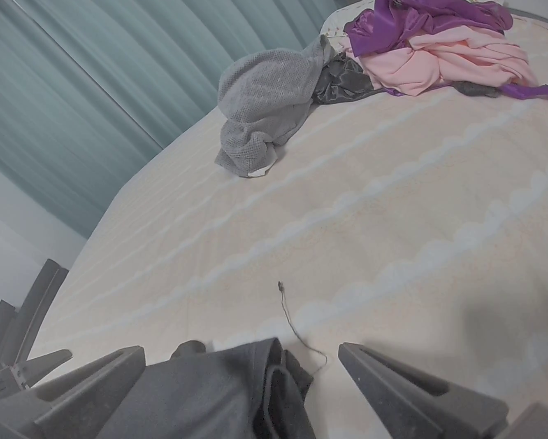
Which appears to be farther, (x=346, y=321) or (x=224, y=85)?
(x=224, y=85)

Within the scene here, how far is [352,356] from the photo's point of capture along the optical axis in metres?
0.08

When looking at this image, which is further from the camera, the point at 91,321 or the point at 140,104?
the point at 140,104

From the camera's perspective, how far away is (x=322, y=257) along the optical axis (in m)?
0.15

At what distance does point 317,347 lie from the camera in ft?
0.37

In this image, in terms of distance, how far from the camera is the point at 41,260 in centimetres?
140.3

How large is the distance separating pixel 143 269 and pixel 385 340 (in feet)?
1.06

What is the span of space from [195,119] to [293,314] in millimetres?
1540

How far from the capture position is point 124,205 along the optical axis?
754 mm

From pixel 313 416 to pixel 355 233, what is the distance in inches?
4.72

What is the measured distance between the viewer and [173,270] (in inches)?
9.46

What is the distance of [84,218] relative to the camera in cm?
173.1

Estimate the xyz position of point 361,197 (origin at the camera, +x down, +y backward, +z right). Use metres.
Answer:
(-0.019, -0.174, 0.072)

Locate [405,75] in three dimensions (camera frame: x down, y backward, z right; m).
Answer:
(-0.181, -0.228, 0.170)

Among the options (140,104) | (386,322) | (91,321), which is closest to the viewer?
(386,322)

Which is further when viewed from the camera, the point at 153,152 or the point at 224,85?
the point at 153,152

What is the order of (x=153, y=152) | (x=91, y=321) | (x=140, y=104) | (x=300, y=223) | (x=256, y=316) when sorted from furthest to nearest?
(x=153, y=152)
(x=140, y=104)
(x=91, y=321)
(x=300, y=223)
(x=256, y=316)

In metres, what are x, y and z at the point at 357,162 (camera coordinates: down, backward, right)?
(-0.055, -0.204, 0.082)

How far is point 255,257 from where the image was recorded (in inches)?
7.40

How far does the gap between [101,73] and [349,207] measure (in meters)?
1.74

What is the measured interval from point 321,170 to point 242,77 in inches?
8.35

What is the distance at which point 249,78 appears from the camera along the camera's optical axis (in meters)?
0.29

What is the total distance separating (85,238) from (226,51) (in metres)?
2.40
